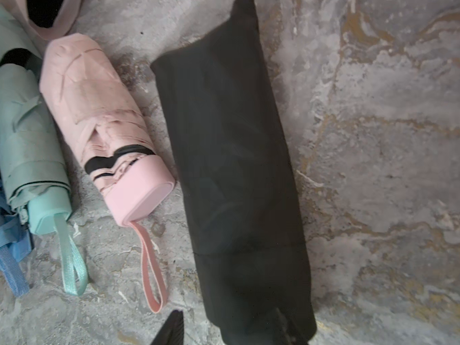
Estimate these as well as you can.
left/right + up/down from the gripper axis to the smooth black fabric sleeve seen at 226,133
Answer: 4 millimetres to the left, 59 millimetres up
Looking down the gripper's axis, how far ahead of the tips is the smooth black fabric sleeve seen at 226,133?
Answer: roughly 65 millimetres
